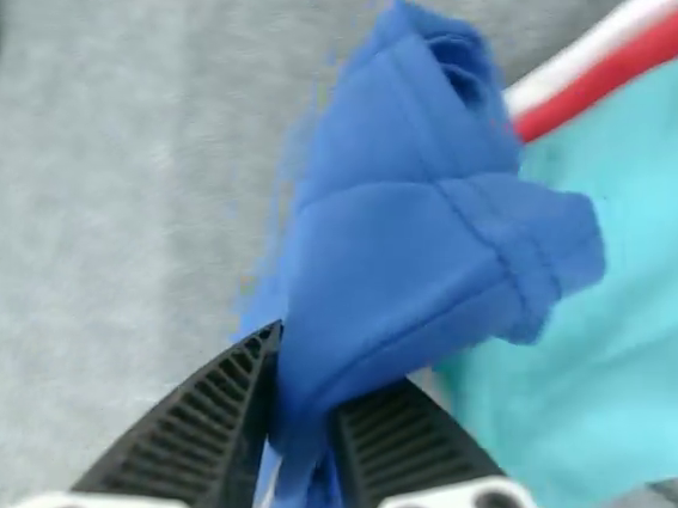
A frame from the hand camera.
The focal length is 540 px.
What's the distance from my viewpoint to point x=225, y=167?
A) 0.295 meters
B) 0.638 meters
A
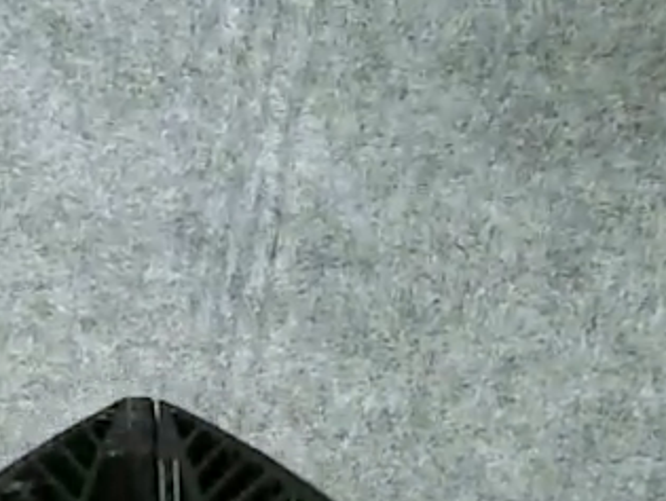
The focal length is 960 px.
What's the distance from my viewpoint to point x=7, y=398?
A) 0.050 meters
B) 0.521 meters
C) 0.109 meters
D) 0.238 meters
D
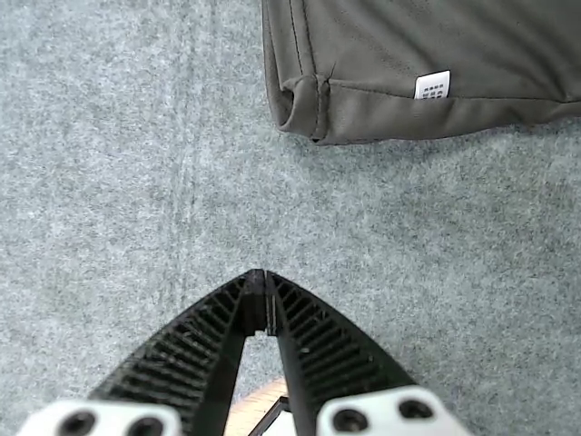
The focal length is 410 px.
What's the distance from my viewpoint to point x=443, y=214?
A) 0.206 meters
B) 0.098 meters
A
